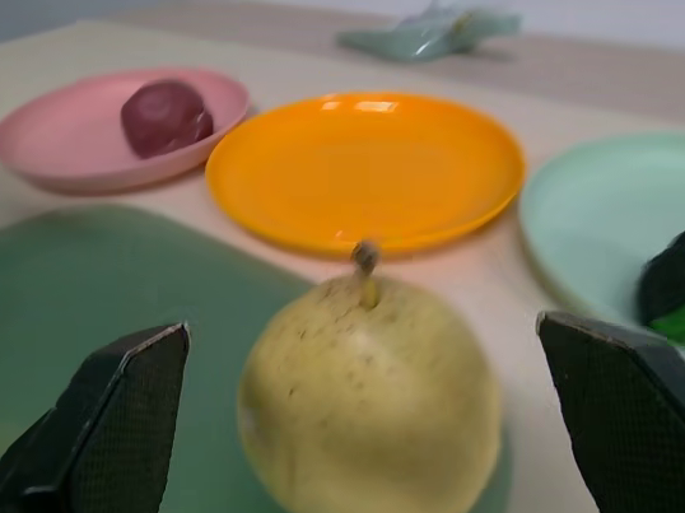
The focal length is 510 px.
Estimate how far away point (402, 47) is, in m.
0.521
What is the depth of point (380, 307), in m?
0.113
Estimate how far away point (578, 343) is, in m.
0.086
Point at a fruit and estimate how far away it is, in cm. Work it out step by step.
Position in the image: (166, 117)
Opposite edges: (124, 130), (202, 102)
Apparent size = √((202 − 124)² + (130 − 102)²) = 83 px
Actual size ≈ 5.6 cm
Distance = focal length × actual size ÷ apparent size = 510 × 5.6 ÷ 83 = 34.4 cm
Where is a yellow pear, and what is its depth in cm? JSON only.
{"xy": [369, 413], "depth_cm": 10.5}
